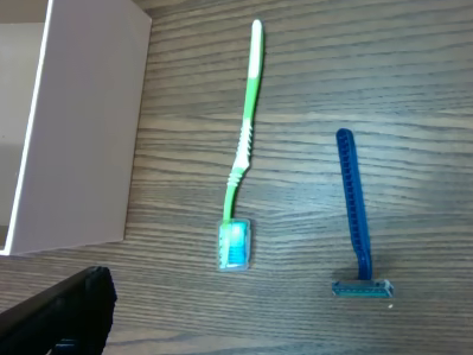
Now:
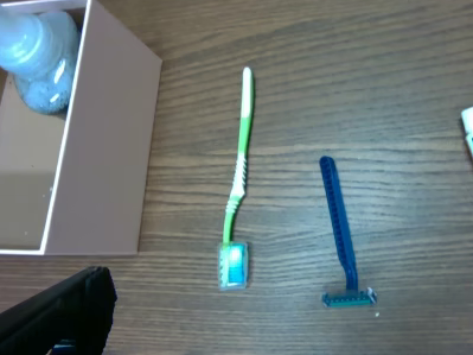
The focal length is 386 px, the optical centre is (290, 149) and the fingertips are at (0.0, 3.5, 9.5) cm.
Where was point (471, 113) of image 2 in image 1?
out of view
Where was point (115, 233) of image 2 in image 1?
[100, 214]
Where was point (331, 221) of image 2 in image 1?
[346, 202]
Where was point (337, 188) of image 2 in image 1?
[354, 166]
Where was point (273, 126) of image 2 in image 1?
[284, 90]
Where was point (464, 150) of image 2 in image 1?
out of view
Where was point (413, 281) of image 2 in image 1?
[432, 273]
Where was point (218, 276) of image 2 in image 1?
[217, 255]
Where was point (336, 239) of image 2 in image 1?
[350, 222]
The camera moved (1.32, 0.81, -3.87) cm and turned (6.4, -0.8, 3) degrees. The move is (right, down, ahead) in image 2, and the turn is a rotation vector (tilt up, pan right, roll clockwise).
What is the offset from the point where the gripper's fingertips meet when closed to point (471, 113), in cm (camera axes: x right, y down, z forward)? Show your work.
Match in image 1: out of view, so can't triangulate
Depth by eye ≈ 29.0 cm
Right of the camera = (x - centre x) * depth / focal length = (471 - 290) * 29.0 / 386 = 13.6 cm
Down from the camera = (y - centre y) * depth / focal length = (113 - 149) * 29.0 / 386 = -2.7 cm
From the fingertips = (right, down, depth) - fingertips = (13.6, -2.7, 29.0) - (0.0, 3.5, 9.5) = (13.6, -6.2, 19.5) cm
Between the fingers? no
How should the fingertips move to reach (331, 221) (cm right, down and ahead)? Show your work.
Match in image 1: (346, 202)
Lens distortion: small
Without the rotation = (346, 202) rotated by (-6.4, 0.8, -3) degrees = (357, 244)
Shift in x = 357 - 331 = 26 px
Pixels from centre = 357 - 290 = 67 px
Depth = (focal length * move right - pixels from centre * move ahead) / shift = (386 * 1.32 - 67 * (-3.87)) / 26 = (509.52 - (-259.29)) / 26 = 768.81 / 26 = 29.6 cm
Right of the camera = (x - centre x) * depth / focal length = (331 - 290) * 29.6 / 386 = 3.1 cm
Down from the camera = (y - centre y) * depth / focal length = (221 - 149) * 29.6 / 386 = 5.5 cm
From the fingertips = (right, down, depth) - fingertips = (3.1, 5.5, 29.6) - (0.0, 3.5, 9.5) = (3.1, 2.0, 20.1) cm
Between the fingers? no
